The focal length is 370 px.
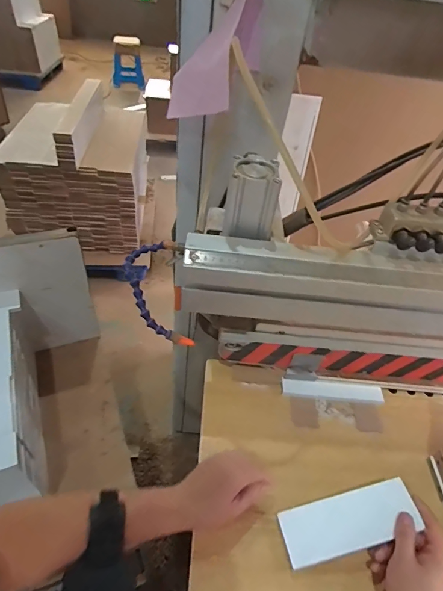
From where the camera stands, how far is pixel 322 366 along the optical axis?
1.970 ft

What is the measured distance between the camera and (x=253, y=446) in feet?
1.779

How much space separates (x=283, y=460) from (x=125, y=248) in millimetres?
1673

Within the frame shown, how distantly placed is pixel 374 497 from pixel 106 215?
1754 mm

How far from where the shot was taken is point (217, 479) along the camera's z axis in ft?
1.472

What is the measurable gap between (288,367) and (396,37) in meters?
0.534

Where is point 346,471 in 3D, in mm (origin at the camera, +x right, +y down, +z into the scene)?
(181, 254, 537)

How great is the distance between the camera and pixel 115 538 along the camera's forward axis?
0.385 metres

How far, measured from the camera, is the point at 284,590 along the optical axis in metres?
0.425

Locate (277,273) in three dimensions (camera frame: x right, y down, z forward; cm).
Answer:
(7.1, -2.8, 47.7)

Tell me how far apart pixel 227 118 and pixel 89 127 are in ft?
4.297

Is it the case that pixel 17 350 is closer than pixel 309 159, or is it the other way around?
pixel 17 350

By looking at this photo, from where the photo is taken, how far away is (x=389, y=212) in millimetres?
490

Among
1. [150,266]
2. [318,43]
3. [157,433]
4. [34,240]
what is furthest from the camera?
[150,266]

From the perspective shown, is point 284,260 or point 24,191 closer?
point 284,260

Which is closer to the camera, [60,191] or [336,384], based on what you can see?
[336,384]

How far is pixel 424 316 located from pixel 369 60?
0.412 meters

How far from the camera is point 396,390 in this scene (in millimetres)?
633

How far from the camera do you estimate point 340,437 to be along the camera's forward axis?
0.572 meters

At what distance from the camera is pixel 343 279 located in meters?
0.479

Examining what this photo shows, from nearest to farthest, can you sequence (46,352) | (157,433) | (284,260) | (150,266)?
(284,260)
(46,352)
(157,433)
(150,266)

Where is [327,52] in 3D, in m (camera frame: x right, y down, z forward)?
(0.164, -0.378, 0.578)

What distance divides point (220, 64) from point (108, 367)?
60.97 inches
